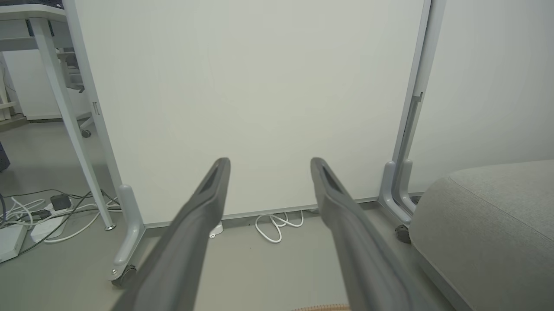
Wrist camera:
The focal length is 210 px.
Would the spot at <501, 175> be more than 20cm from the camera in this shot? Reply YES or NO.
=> YES
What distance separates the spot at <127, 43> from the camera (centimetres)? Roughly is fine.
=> 54cm
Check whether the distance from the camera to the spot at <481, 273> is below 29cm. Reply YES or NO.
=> NO
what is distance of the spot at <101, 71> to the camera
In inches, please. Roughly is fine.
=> 22in
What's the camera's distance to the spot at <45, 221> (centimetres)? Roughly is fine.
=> 83cm
